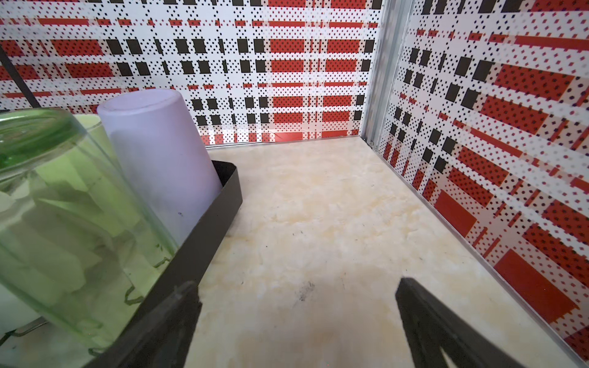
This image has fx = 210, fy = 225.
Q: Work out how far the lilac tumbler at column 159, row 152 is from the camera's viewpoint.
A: roughly 16.7 centimeters
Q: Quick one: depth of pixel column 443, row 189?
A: roughly 34.3 centimeters
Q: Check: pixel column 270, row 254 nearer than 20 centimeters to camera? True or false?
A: false
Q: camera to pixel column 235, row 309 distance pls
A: roughly 19.8 centimeters
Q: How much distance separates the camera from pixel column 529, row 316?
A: roughly 19.8 centimeters
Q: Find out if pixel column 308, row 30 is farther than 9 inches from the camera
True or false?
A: true
